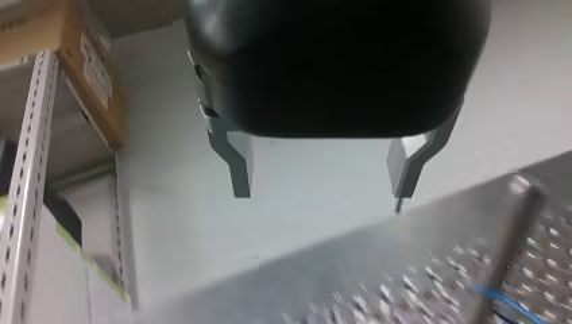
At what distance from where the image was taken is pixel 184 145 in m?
1.494

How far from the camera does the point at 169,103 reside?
169.0 centimetres

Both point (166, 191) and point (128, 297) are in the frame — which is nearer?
point (128, 297)

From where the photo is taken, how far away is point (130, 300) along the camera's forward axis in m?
1.085

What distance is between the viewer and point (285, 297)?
12.13 inches

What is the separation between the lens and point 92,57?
5.034 feet

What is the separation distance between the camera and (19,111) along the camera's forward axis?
4.066 ft

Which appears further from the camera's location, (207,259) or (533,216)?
(207,259)

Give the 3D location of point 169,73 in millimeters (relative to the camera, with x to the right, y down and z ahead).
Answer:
(-545, -455, 1846)

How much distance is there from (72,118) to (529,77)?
156.6 centimetres

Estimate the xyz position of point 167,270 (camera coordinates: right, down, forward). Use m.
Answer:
(-0.340, 0.265, 1.137)

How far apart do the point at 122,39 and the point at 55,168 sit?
977 millimetres

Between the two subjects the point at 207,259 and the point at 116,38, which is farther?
the point at 116,38

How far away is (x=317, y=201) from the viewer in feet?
4.059

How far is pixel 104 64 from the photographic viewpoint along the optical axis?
1664 mm

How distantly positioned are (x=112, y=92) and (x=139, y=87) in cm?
18.5

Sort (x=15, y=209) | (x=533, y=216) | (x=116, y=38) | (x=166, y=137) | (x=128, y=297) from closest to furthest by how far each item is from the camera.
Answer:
1. (x=533, y=216)
2. (x=15, y=209)
3. (x=128, y=297)
4. (x=166, y=137)
5. (x=116, y=38)

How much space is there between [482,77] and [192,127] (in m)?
1.082

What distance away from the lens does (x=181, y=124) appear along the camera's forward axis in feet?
5.187

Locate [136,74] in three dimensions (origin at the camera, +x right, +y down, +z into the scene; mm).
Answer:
(-699, -454, 1870)

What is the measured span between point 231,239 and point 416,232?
35.69 inches

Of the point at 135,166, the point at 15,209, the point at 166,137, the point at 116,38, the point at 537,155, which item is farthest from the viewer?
the point at 116,38

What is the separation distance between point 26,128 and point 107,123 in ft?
1.735
